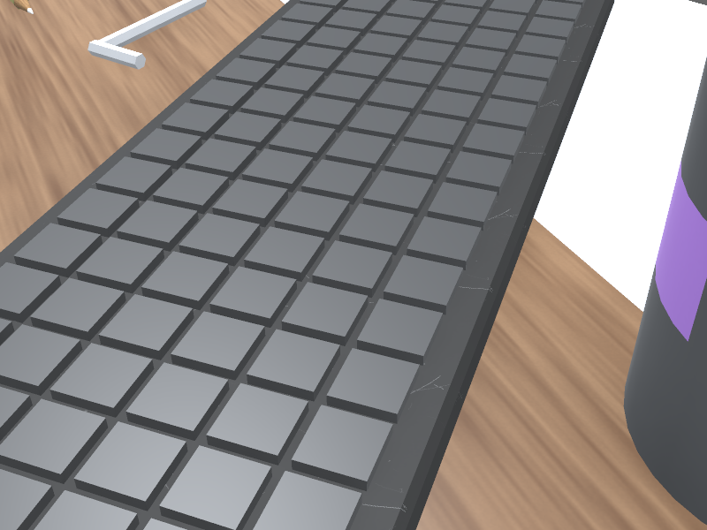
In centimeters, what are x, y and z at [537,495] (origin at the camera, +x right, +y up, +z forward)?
(3.9, -5.0, 19.4)

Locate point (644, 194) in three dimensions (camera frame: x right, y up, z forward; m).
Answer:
(0.094, 0.023, 0.291)

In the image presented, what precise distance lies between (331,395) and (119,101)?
0.192m

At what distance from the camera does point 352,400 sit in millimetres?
193

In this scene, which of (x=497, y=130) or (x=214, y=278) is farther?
(x=497, y=130)

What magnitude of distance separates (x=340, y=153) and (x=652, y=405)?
12.8 centimetres

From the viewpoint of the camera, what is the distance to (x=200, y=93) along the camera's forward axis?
309mm

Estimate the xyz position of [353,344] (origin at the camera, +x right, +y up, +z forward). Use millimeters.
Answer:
(0, -19, 212)

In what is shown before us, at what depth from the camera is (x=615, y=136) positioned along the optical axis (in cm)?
32.2

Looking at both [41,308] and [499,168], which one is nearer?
[41,308]

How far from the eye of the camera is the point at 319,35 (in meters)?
0.348

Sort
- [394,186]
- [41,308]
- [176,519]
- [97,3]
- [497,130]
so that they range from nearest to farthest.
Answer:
[176,519]
[41,308]
[394,186]
[497,130]
[97,3]

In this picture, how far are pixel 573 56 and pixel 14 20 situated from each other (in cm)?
24.5

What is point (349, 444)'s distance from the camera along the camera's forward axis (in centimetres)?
18.3

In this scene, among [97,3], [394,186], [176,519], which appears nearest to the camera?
[176,519]

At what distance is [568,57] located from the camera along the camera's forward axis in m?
0.338

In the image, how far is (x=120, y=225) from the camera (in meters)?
0.251

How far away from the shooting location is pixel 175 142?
0.926ft

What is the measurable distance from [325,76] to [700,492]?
0.662ft

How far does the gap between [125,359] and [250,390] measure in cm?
3.1

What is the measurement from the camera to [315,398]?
19.8 centimetres

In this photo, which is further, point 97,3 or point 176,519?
point 97,3

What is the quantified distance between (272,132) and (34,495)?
0.150 metres
